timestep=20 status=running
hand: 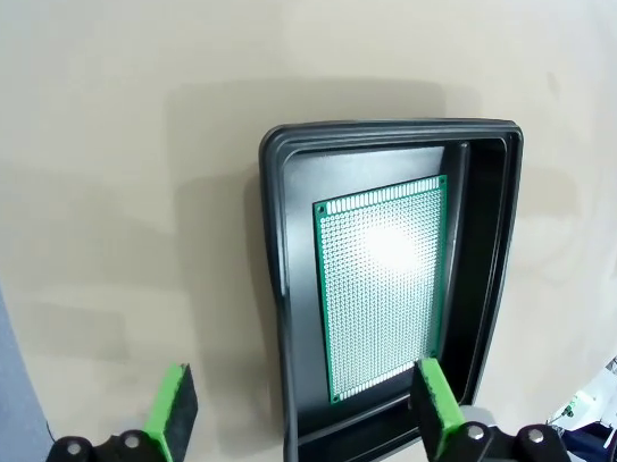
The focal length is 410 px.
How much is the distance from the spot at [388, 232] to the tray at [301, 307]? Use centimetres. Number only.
5.7
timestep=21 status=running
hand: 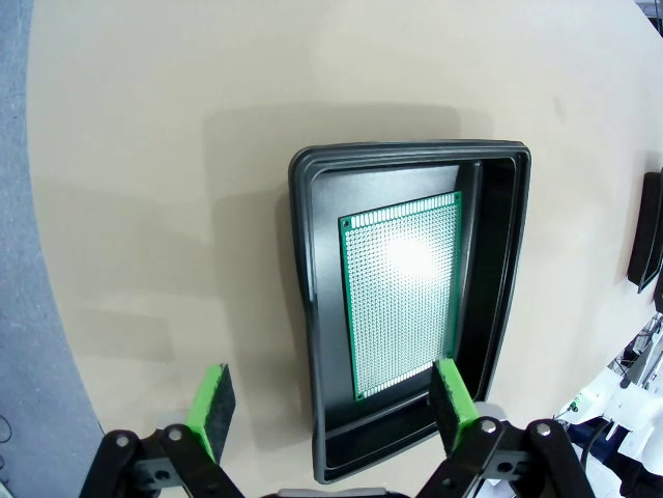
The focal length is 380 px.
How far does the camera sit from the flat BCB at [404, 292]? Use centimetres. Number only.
21.2
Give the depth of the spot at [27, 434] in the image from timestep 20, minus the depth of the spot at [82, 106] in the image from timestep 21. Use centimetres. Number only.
81.1
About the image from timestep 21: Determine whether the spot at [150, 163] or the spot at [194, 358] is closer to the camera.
spot at [150, 163]
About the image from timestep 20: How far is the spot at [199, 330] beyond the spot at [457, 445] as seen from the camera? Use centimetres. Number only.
8.1
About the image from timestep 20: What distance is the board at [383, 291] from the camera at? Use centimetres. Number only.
21.4
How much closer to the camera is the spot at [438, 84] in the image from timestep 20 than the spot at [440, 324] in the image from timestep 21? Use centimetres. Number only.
4.5
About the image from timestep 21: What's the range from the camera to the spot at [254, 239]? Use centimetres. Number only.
16.2
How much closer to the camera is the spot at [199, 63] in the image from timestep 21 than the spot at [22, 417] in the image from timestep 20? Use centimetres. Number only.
77.9
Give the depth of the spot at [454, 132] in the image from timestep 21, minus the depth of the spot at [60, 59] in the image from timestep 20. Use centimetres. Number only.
8.1
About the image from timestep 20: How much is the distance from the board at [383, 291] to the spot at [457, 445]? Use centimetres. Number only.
12.6
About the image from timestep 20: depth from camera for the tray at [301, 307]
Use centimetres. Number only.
19.1
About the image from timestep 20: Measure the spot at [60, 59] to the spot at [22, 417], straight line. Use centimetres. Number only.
124.9
